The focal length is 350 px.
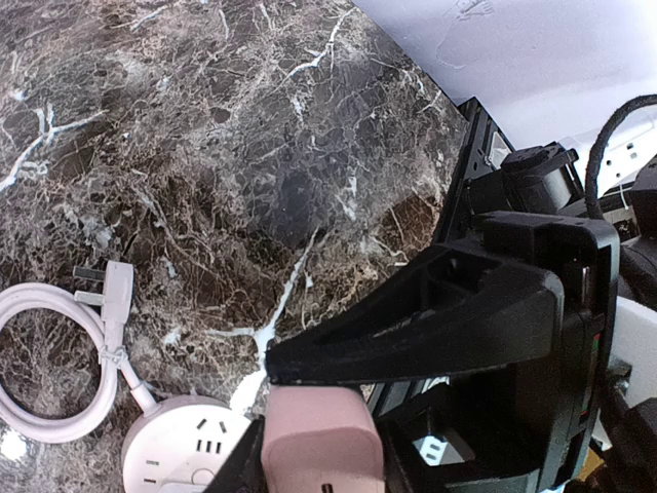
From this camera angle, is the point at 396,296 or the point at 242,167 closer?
the point at 396,296

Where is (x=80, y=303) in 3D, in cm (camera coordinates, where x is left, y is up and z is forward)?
(14.2, -3.3, 17.5)

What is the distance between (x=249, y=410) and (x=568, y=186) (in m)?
0.35

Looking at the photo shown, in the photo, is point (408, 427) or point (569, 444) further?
point (408, 427)

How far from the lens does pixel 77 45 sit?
207 mm

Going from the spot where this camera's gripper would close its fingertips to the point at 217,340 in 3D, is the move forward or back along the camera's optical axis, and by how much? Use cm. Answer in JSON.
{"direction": "forward", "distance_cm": 13.9}

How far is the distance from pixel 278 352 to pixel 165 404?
14.8 cm

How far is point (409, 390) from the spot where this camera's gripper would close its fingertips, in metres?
0.25

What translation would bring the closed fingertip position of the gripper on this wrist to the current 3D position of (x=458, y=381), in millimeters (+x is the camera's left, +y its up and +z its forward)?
(-56, -3, 42)

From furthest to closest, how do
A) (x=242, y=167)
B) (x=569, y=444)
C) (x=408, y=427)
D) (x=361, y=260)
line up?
(x=361, y=260) > (x=242, y=167) > (x=408, y=427) > (x=569, y=444)

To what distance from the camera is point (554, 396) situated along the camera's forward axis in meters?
0.08

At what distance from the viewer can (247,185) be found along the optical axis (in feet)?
0.88

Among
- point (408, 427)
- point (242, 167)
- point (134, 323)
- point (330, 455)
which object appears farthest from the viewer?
point (242, 167)

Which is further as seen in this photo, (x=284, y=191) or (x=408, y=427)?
(x=284, y=191)

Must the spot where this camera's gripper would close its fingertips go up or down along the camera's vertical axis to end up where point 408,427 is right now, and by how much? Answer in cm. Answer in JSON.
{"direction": "down", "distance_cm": 1.9}

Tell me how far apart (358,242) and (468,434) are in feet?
0.72

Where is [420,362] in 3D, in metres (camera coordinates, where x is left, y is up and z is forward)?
(-0.024, -0.028, 0.080)

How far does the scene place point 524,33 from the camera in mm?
395

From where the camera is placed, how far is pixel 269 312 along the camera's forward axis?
25.6 cm

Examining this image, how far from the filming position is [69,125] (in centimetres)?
19.9

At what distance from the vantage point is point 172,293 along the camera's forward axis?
0.729ft

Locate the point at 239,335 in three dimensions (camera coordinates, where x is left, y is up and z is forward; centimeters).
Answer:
(5.7, -6.2, 24.1)

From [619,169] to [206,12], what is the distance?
0.43m

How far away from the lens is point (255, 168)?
0.899ft

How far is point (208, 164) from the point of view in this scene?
25.4 cm

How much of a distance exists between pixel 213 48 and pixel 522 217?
29.1cm

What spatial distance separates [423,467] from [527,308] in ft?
0.14
